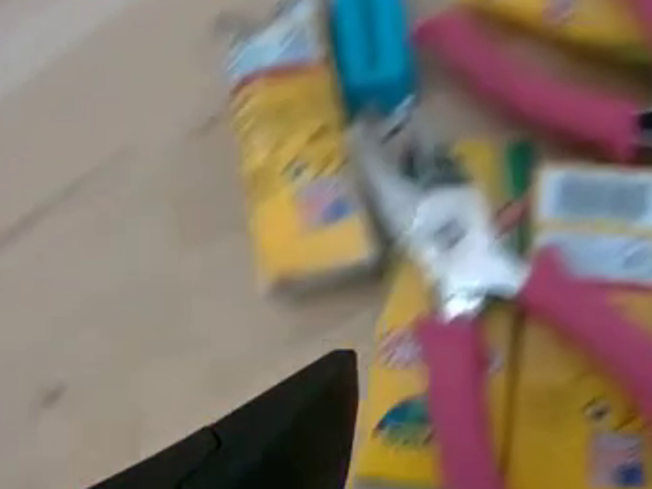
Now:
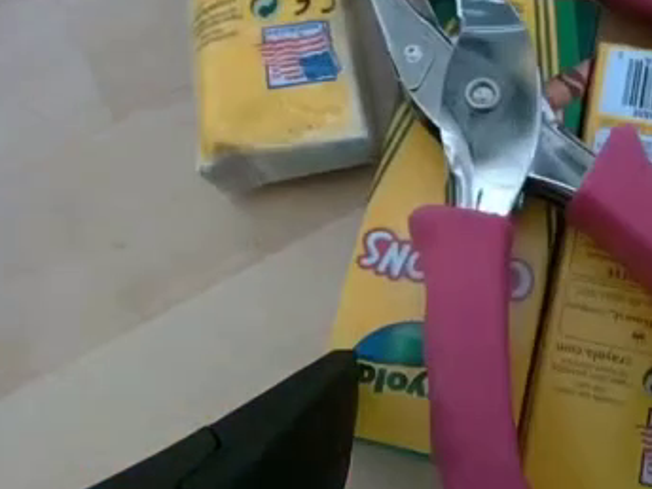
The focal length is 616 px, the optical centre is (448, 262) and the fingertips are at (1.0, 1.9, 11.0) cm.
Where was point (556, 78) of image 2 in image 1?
[507, 206]
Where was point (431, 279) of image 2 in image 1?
[429, 363]
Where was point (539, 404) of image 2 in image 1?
[516, 437]
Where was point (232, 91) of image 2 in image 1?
[278, 235]
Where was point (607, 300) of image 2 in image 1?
[558, 358]
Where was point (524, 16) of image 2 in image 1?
[475, 163]
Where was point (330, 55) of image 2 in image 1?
[344, 200]
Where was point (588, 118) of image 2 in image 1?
[530, 227]
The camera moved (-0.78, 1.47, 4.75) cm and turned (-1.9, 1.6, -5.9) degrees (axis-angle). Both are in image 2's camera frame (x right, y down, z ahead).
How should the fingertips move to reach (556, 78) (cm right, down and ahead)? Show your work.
Same point in image 1: (507, 206)
Lens distortion: small
Corrected for the turn = (507, 206) rotated by (1.9, -1.6, 5.9) degrees = (496, 191)
Parallax in y = 191 − 78 = 113 px
Pixels from centre = 191 − 262 = -71 px
Depth = (focal length × move down − pixels from centre × move ahead) ÷ parallax = (616 × 1.47 − (-71) × 4.75) ÷ 113 = (905.52 − (-337.25)) ÷ 113 = 1242.77 ÷ 113 = 11.0 cm
Right of the camera = (x − centre x) × depth ÷ focal length = (556 − 448) × 11.0 ÷ 616 = 1.9 cm
Down from the camera = (y − centre y) × depth ÷ focal length = (78 − 262) × 11.0 ÷ 616 = -3.3 cm
Offset = (right, down, depth) − fingertips = (1.9, -3.3, 11.0) − (1.0, 1.9, 11.0) = (0.9, -5.2, 0.0) cm
If I closed now, would that point be between the fingertips? no
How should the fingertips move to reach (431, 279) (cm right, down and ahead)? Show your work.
Same point in image 1: (429, 363)
Lens distortion: small
Corrected for the turn = (429, 363) rotated by (1.9, -1.6, 5.9) degrees = (403, 339)
Parallax in y = 339 − 279 = 60 px
Pixels from centre = 339 − 262 = 77 px
Depth = (focal length × move down − pixels from centre × move ahead) ÷ parallax = (616 × 1.47 − 77 × 4.75) ÷ 60 = (905.52 − 365.75) ÷ 60 = 539.77 ÷ 60 = 9.0 cm
Right of the camera = (x − centre x) × depth ÷ focal length = (431 − 448) × 9.0 ÷ 616 = -0.2 cm
Down from the camera = (y − centre y) × depth ÷ focal length = (279 − 262) × 9.0 ÷ 616 = 0.2 cm
Offset = (right, down, depth) − fingertips = (-0.2, 0.2, 9.0) − (1.0, 1.9, 11.0) = (-1.2, -1.7, -2.0) cm
If I closed now, would that point be between the fingertips? no
